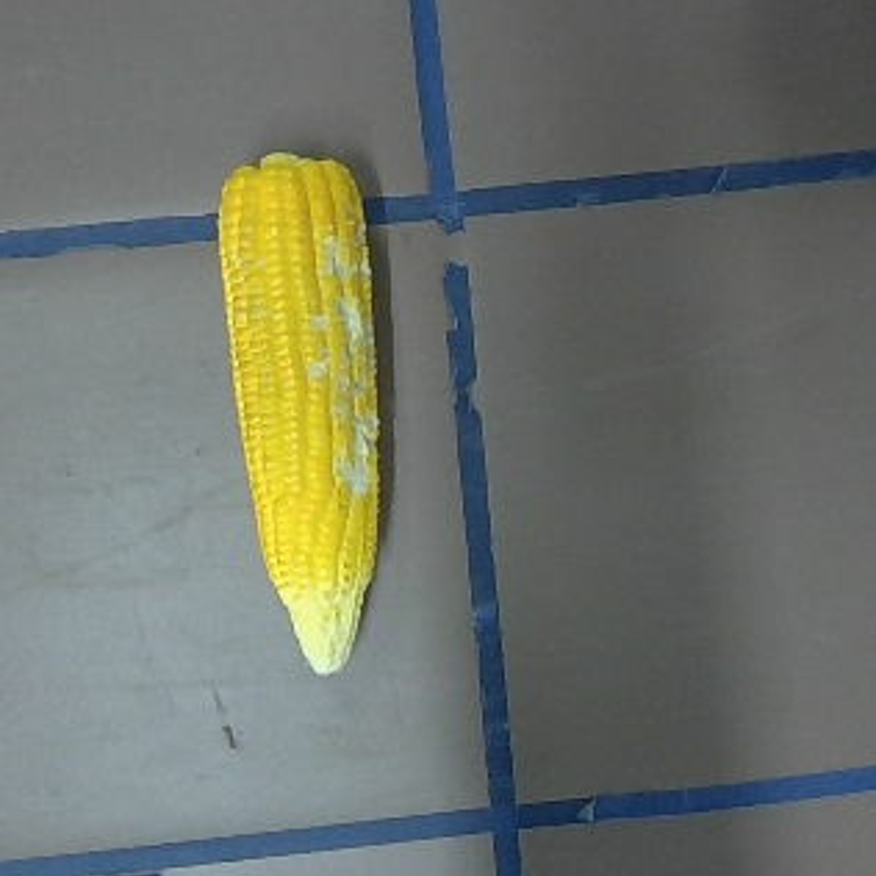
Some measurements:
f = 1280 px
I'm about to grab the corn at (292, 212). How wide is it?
49 millimetres

